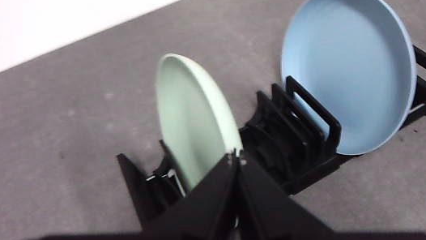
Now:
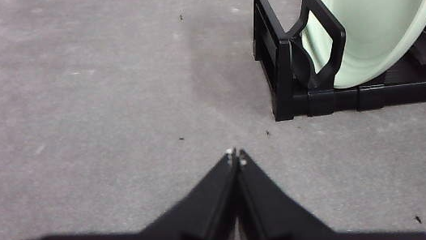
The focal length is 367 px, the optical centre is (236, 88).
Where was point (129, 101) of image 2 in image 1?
out of view
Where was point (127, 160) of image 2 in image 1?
out of view
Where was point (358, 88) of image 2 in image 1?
hidden
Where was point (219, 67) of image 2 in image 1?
[109, 216]
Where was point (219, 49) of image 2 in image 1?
[106, 189]
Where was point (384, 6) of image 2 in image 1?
hidden
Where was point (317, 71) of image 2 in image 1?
hidden
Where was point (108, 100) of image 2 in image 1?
out of view
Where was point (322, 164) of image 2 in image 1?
out of view
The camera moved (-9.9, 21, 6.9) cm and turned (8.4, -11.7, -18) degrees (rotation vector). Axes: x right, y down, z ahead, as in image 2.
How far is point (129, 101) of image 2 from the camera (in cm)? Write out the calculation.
In image 1: out of view, so can't triangulate
Depth by eye ≈ 35.2 cm
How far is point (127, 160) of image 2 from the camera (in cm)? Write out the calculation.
In image 1: out of view, so can't triangulate
Depth by eye ≈ 29.0 cm
